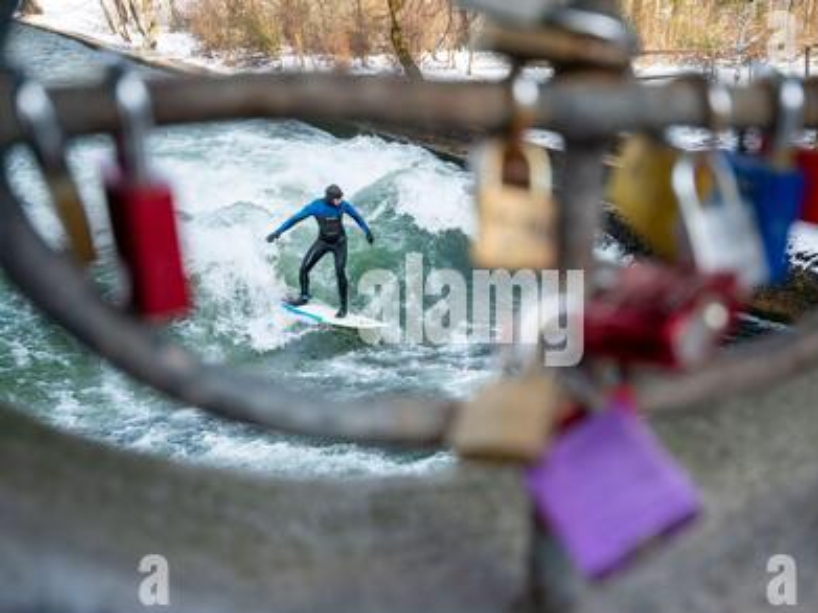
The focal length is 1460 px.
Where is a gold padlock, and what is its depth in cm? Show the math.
Location: (515, 212)
Endpoints: (505, 143), (519, 268)
Apparent span = √((519 - 505)² + (268 - 143)²) = 126 px
Real span ≈ 3.7 cm
Distance = focal length × real span / apparent span = 1460 × 3.7 / 126 = 42.9 cm
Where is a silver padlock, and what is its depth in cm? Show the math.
Location: (720, 203)
Endpoints: (695, 80), (743, 289)
Apparent span = √((743 - 695)² + (289 - 80)²) = 214 px
Real span ≈ 6.6 cm
Distance = focal length × real span / apparent span = 1460 × 6.6 / 214 = 45.0 cm
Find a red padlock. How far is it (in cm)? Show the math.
Location: (145, 212)
Endpoints: (122, 70), (162, 321)
Apparent span = √((162 - 122)² + (321 - 70)²) = 254 px
Real span ≈ 7.2 cm
Distance = focal length × real span / apparent span = 1460 × 7.2 / 254 = 41.4 cm
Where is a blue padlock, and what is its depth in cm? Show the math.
Location: (777, 180)
Endpoints: (770, 283), (783, 80)
Apparent span = √((783 - 770)² + (283 - 80)²) = 203 px
Real span ≈ 6.4 cm
Distance = focal length × real span / apparent span = 1460 × 6.4 / 203 = 46.0 cm
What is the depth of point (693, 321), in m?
0.418
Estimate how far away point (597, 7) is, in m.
0.435
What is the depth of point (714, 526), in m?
0.573
